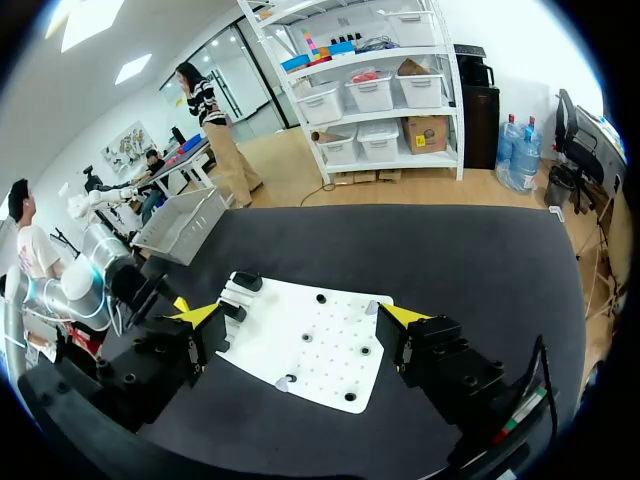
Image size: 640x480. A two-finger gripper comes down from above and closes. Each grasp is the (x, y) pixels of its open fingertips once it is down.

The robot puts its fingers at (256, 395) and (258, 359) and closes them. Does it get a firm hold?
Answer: No

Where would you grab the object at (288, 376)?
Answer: [[289, 402], [290, 363]]

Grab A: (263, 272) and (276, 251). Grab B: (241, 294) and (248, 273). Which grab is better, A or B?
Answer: B

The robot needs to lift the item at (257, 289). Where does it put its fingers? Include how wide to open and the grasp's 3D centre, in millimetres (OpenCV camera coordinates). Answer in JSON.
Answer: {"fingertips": [[243, 301], [258, 268]], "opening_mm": 67, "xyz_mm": [-98, 89, 353]}

